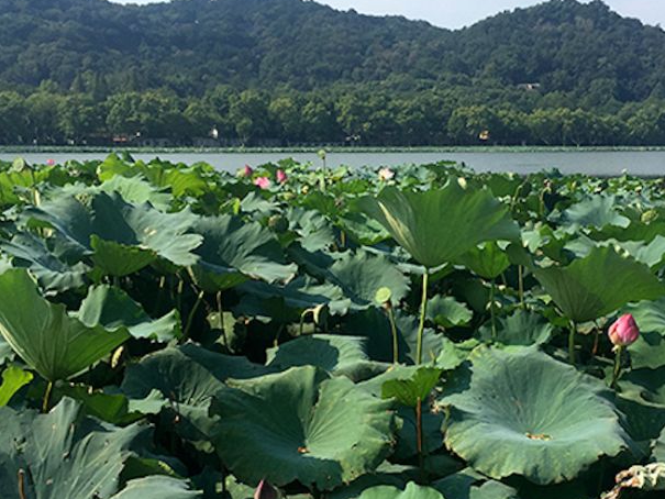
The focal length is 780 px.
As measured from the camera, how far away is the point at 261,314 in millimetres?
2300

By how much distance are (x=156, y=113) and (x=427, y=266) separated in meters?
53.0

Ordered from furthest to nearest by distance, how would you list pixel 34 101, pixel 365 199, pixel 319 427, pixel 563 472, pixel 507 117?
pixel 507 117 > pixel 34 101 > pixel 365 199 > pixel 319 427 > pixel 563 472

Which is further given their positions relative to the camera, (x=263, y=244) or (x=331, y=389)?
(x=263, y=244)

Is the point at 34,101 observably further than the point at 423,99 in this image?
No

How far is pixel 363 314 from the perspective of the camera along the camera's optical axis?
7.80 ft

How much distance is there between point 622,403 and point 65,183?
388 centimetres

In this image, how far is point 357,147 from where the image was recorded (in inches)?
2035

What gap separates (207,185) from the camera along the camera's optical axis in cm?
453

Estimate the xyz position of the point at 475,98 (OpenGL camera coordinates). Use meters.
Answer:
(14.25, 15.05, -77.30)

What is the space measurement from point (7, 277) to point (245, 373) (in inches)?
23.4

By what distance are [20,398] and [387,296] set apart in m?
0.90

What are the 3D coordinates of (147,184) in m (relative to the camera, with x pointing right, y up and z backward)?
(-0.77, 0.28, -3.43)

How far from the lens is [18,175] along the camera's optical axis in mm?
4844

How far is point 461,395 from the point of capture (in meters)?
1.62

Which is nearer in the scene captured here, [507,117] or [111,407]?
[111,407]

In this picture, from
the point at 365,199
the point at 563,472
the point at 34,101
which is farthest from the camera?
the point at 34,101

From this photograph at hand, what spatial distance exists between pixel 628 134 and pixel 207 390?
69.3 m

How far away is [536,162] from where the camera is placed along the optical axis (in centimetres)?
3140

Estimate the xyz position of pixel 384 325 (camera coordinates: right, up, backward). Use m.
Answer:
(0.16, -0.23, -2.35)

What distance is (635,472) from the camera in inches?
50.7

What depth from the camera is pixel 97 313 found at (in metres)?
1.85

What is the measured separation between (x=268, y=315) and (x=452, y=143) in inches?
2213
